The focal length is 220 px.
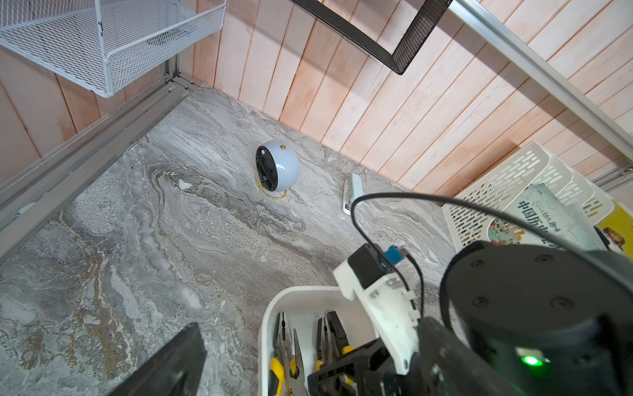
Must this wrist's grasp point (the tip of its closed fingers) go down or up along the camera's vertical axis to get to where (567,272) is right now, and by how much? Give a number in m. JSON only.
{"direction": "up", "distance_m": 0.020}

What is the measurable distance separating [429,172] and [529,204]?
0.23 m

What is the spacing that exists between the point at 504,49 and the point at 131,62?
61.9 cm

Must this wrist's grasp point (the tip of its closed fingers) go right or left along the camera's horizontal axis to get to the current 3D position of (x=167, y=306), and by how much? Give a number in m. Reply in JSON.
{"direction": "left", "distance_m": 0.177}

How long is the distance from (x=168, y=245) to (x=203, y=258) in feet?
0.17

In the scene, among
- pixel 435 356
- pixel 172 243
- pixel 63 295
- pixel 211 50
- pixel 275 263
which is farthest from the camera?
pixel 211 50

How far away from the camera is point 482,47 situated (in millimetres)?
464

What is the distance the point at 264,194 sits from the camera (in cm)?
43.6

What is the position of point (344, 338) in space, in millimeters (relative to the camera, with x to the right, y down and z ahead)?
(47, 178, 311)

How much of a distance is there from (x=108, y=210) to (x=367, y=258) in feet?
1.15

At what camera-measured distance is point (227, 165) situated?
1.438ft

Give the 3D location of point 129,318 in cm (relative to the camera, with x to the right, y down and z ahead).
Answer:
(-20.8, 12.4, 25.3)

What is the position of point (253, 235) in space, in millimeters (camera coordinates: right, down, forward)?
(-97, 52, 378)

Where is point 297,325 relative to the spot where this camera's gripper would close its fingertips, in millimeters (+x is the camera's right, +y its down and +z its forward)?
(-20, 116, 227)

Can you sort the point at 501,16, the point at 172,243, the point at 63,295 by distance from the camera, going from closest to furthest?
the point at 63,295, the point at 172,243, the point at 501,16

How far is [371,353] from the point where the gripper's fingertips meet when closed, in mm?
132

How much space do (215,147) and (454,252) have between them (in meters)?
0.65

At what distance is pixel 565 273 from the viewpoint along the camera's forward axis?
10.3 centimetres

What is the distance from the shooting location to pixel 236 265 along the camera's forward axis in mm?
338

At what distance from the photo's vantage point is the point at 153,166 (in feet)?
1.22

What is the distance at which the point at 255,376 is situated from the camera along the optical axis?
0.890ft

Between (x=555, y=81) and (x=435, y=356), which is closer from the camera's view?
(x=435, y=356)

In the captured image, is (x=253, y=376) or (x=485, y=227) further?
(x=485, y=227)

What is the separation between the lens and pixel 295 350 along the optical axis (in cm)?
28.1

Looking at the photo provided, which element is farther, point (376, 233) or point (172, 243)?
point (376, 233)

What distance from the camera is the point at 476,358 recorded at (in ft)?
0.22
